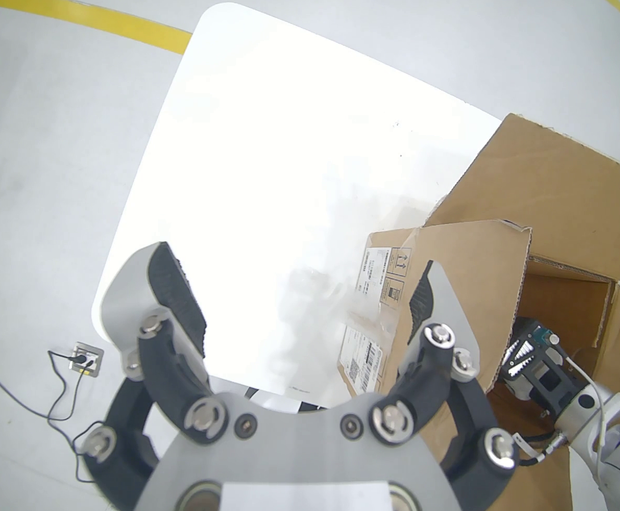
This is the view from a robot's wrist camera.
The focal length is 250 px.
**Question:** Depth-wise, which is further back, the surface at 78,477 or the white table at 247,156? Tell me briefly.
**Answer:** The surface at 78,477.

**Question:** How far do you reckon the surface at 383,122 is from the white table at 247,156? Answer in a sentence.
**Answer:** That's roughly 23.8 centimetres.

**Question:** In terms of distance to the camera, which is greater: the surface at 483,130 or the surface at 109,30? Answer in a sentence.
**Answer:** That's the surface at 109,30.

**Question:** Looking at this photo, would you say the surface at 383,122 is nearer to the camera than the surface at 109,163?
**Answer:** Yes.

**Question:** Camera distance of the surface at 160,84? Answer in a sentence.
**Answer:** It's about 94.9 centimetres away.

**Question:** I'd like the distance from the camera to the surface at 413,80. Answer in a sentence.
**Answer:** It's roughly 42.6 centimetres from the lens.

**Question:** I need the actual distance from the surface at 413,80 to the surface at 109,163, not the on-screen one. Answer in a sentence.
**Answer:** It's about 111.2 centimetres.

